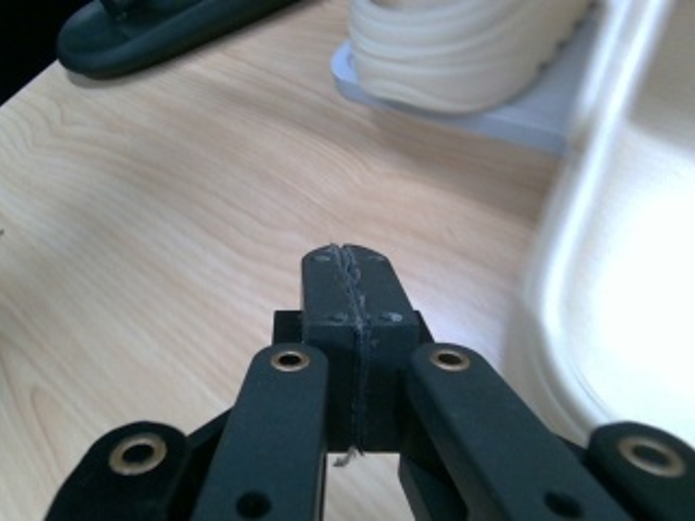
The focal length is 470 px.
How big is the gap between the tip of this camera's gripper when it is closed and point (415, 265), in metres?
0.09

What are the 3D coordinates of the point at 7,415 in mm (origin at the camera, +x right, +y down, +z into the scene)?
(-155, 71, 199)

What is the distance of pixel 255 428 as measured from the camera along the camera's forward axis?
58 mm

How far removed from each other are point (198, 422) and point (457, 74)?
173 mm

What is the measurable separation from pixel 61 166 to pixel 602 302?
1.017 feet

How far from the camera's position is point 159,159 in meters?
0.27

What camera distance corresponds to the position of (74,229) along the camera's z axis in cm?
25.6

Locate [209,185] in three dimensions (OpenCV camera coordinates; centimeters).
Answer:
(-7.5, -4.0, 24.9)

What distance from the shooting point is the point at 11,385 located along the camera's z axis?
20.7cm

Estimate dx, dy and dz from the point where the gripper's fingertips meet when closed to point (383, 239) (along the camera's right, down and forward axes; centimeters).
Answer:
(1.7, -1.7, 9.3)

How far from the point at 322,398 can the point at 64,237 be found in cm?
25.0

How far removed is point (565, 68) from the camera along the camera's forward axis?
22.3 centimetres

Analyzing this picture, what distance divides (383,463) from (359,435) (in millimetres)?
84

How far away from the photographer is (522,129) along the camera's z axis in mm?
211

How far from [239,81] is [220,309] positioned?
0.16 meters

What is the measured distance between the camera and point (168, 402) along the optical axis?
0.19 m

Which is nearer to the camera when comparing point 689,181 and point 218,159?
point 689,181

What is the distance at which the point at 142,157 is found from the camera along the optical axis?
27.7 cm

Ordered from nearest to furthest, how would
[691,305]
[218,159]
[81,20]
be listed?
[691,305] → [218,159] → [81,20]

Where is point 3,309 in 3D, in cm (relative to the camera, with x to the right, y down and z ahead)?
(-18.5, 2.6, 23.5)

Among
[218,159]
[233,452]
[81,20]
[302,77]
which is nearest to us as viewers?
[233,452]

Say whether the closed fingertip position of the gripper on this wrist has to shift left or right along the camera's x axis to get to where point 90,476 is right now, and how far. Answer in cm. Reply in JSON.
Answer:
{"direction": "left", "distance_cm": 2.7}

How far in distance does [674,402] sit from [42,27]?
1.678 feet

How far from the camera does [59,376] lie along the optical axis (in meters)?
0.20

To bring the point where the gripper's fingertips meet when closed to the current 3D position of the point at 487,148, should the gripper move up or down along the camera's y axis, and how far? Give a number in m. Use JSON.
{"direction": "up", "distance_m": 0.059}

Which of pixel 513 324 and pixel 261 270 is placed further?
pixel 261 270

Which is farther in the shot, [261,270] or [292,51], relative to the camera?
[292,51]
